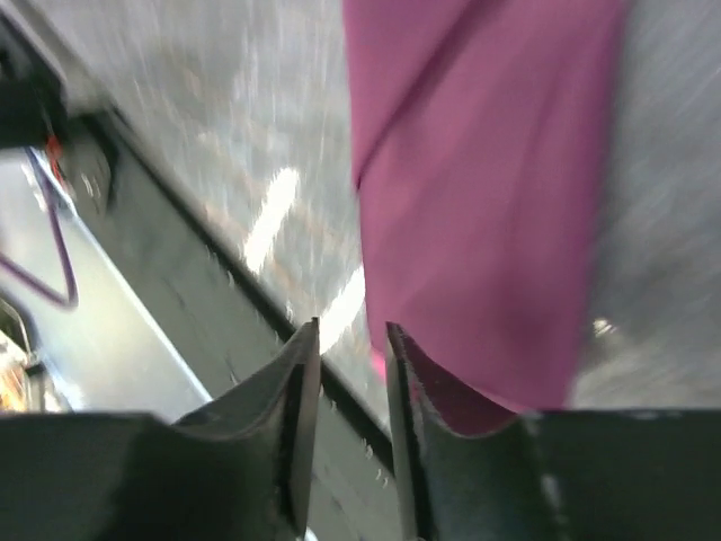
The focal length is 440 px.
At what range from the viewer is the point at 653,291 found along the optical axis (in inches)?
5.41

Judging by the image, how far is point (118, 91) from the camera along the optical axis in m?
0.293

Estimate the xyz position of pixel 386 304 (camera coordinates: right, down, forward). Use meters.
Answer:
(0.013, 0.015, 0.200)

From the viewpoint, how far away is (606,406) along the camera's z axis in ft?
0.520

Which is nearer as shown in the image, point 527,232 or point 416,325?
point 527,232

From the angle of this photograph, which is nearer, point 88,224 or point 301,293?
point 301,293

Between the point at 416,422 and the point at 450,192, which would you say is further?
the point at 450,192

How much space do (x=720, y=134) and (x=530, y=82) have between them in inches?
2.05

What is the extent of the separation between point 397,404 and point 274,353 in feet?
0.605

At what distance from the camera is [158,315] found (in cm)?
35.5

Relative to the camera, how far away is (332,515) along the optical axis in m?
0.292

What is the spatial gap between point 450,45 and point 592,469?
0.486 feet

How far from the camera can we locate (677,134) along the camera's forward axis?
12.2 cm

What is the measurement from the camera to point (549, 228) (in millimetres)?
146

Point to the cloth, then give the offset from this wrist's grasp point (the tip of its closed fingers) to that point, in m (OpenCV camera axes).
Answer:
(484, 203), offset (0.047, -0.045, 0.008)

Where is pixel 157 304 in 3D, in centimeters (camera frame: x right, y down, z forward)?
(-16.1, 2.7, 35.1)

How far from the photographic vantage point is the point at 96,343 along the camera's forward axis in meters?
0.484

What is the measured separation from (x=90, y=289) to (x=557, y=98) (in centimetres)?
45.5
